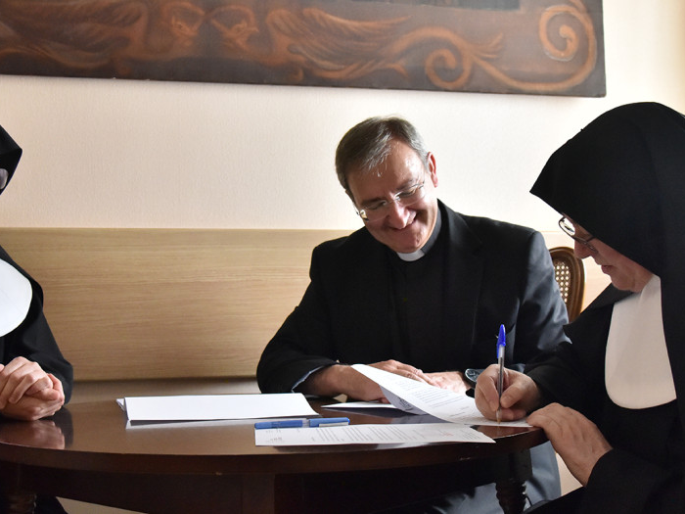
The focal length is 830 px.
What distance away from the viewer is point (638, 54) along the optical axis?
10.2 ft

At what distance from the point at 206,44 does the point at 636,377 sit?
173 centimetres

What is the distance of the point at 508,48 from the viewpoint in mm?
2924

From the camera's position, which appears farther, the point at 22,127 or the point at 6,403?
the point at 22,127

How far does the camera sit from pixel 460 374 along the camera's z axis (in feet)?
7.08

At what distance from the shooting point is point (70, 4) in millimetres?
2538

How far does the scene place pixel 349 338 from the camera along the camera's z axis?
7.95ft

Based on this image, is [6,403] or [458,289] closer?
[6,403]

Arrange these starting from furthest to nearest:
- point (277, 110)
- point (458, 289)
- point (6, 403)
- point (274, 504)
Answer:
point (277, 110)
point (458, 289)
point (6, 403)
point (274, 504)

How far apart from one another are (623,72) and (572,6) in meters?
0.32

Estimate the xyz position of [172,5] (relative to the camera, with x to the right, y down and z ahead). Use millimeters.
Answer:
(-541, -800, 2613)

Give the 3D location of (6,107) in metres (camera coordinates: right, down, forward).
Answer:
(-1.04, -0.47, 2.52)

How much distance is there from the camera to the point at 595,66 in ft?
9.93

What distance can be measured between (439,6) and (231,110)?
0.81m

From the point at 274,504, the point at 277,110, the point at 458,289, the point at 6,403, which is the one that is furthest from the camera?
the point at 277,110

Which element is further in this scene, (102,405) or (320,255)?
(320,255)

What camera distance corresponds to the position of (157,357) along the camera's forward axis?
2622mm

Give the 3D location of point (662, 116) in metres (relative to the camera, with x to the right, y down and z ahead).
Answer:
(0.54, -0.24, 1.43)

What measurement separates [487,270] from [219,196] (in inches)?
36.2

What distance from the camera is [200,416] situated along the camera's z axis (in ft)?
5.29

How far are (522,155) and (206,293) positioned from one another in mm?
1224

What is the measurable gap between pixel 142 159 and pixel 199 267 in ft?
1.30

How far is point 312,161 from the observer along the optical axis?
2.80 metres
